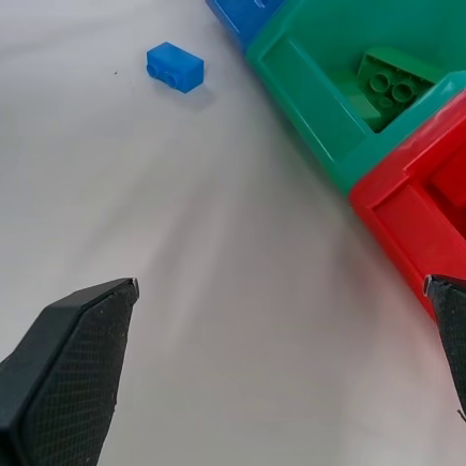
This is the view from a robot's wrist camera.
how wide the small blue block at (170, 64) is? Answer: 2.1 cm
how far away is the small blue block at (170, 64) from the camera in this shot Answer: 24.3 cm
The small blue block at (170, 64) length? Answer: 3.5 cm
